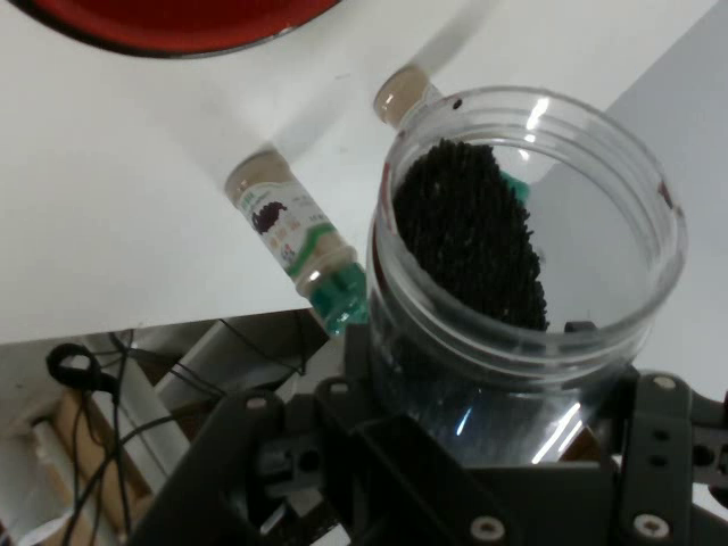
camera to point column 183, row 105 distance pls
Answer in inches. 11.8 in.
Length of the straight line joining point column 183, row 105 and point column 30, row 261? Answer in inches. 4.0 in.
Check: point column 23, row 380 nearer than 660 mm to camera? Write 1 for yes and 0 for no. 0
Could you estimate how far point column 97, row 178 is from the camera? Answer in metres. 0.300 m.
